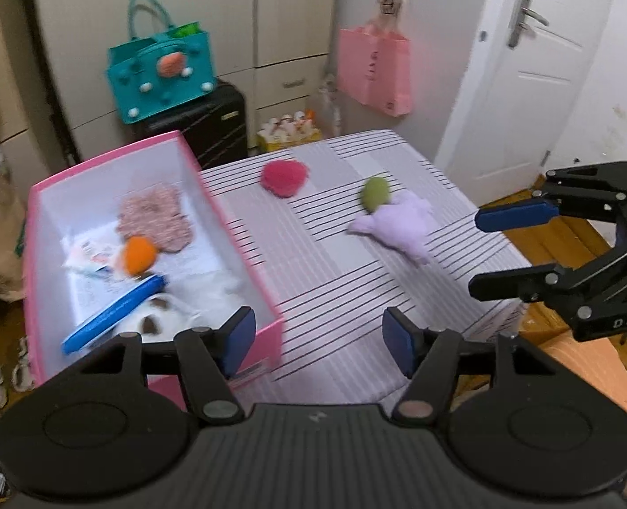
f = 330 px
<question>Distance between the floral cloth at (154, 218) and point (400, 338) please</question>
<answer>13.3 inches</answer>
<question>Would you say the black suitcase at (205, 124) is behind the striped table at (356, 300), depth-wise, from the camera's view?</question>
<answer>yes</answer>
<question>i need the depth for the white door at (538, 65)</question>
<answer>33.0 inches</answer>
